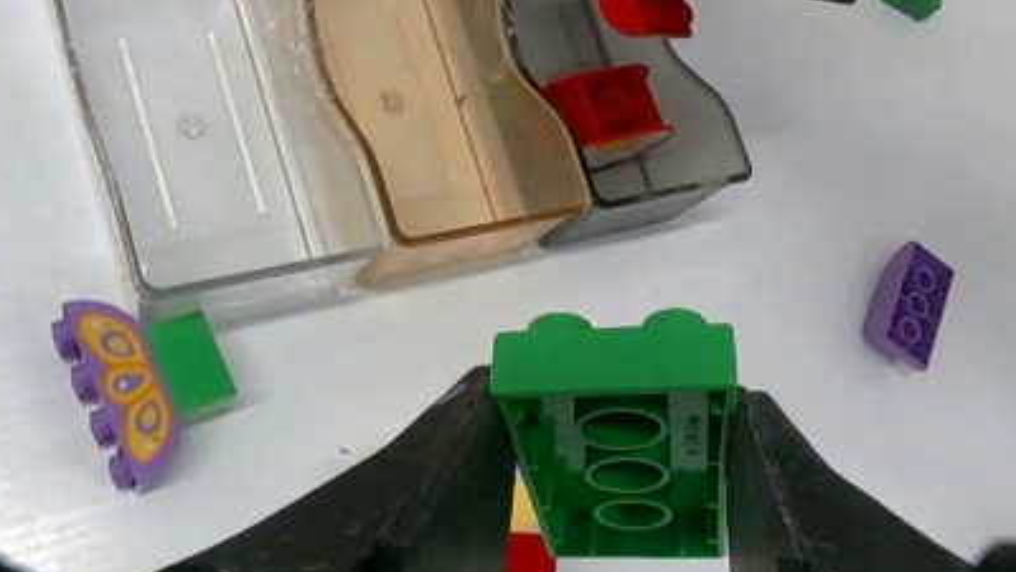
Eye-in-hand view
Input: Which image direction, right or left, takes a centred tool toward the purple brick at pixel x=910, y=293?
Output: right
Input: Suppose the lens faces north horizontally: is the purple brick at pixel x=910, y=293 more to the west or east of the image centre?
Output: east
